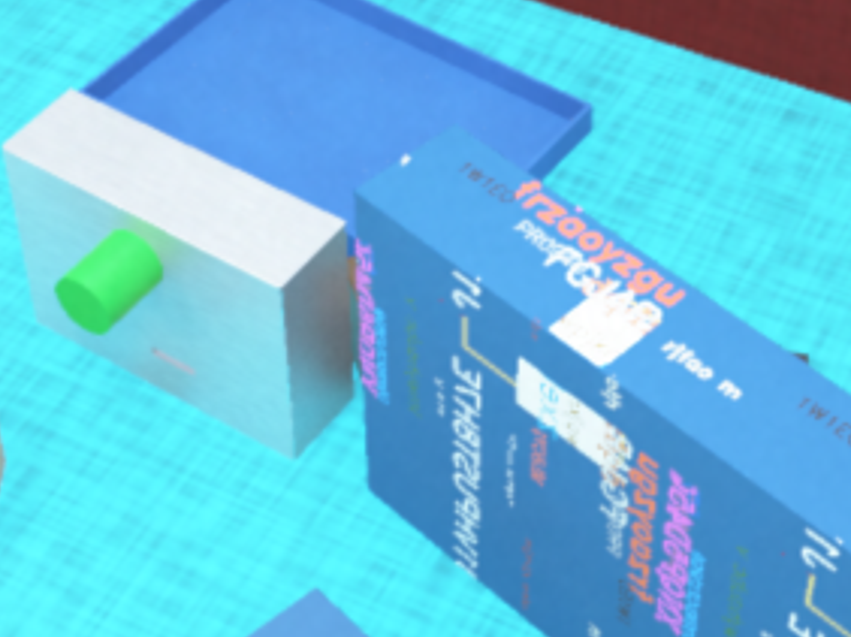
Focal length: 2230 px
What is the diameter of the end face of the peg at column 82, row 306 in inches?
1.1
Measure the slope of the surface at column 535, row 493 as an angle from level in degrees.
90
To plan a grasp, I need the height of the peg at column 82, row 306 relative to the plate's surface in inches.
1.3
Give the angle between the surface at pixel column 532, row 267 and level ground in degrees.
0
